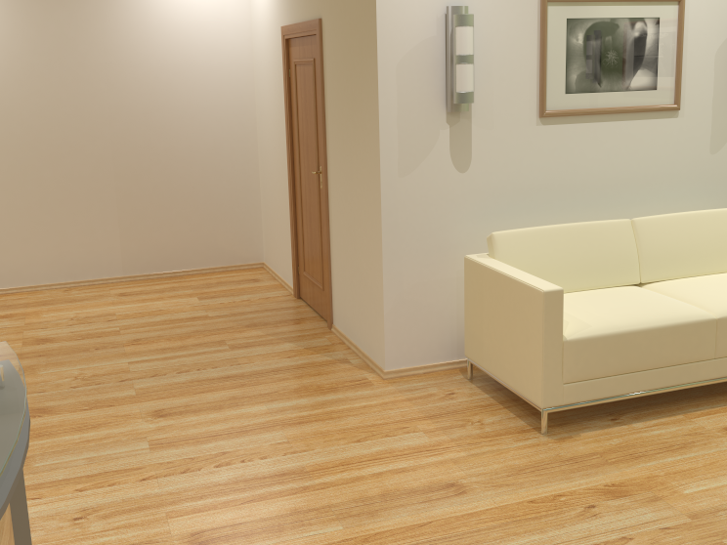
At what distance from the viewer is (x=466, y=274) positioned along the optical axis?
491 centimetres

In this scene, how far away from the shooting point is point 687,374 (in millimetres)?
4522

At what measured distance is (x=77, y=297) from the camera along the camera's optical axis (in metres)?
7.19

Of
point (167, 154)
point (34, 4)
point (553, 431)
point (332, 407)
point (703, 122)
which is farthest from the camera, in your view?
point (167, 154)

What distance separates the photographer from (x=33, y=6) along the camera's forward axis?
697 cm

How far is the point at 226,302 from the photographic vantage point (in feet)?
22.6

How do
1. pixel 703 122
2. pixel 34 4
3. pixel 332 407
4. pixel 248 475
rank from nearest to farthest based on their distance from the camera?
pixel 248 475, pixel 332 407, pixel 703 122, pixel 34 4

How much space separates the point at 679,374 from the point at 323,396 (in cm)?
191

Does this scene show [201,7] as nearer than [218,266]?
Yes

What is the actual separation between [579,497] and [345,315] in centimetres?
242

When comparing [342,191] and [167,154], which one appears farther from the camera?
[167,154]

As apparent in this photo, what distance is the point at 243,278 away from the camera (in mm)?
7650

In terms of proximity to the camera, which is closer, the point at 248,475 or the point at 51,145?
the point at 248,475

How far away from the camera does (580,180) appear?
17.3ft

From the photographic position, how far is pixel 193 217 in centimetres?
776

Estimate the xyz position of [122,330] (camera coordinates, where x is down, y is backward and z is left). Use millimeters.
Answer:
(416, -6232, 1727)

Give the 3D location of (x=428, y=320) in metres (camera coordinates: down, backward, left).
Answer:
(0.29, -5.15, -0.39)

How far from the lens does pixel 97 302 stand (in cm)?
702

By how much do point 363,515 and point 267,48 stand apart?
4578 millimetres

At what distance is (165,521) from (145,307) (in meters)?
3.44

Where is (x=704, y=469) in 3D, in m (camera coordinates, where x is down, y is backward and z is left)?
(0.88, -3.90, -1.52)

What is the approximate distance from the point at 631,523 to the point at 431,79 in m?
2.57

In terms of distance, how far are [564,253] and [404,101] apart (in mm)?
1248
